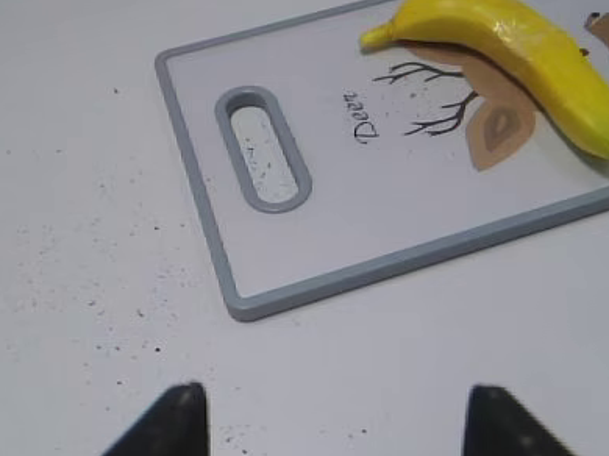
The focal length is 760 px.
### Going 0.6 m along the direction the fingers point: short of the banana still? Return a boolean.
false

### For alignment with the banana, is a rightward move of the end effector required? Return a boolean.
true

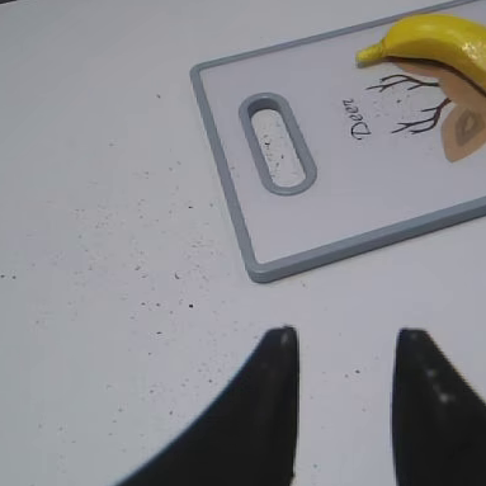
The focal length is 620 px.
### Going 0.2 m along the direction the fingers point: short of the banana still? Return a boolean.
true

### For alignment with the banana, is a rightward move of the end effector required? Return a boolean.
true

